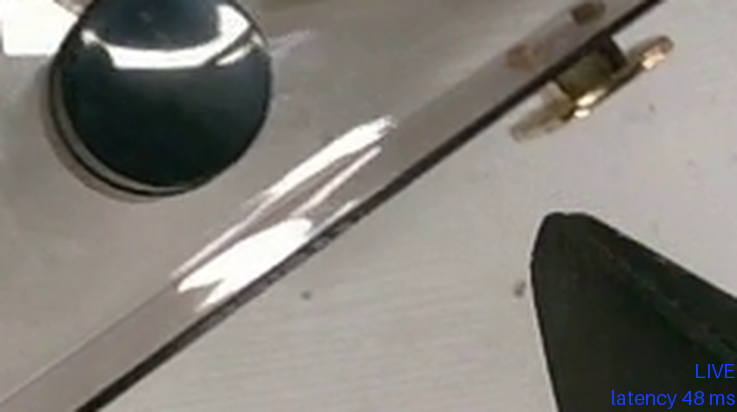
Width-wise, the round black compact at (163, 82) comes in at 4.7 centimeters.
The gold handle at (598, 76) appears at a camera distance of 26.8 centimeters.
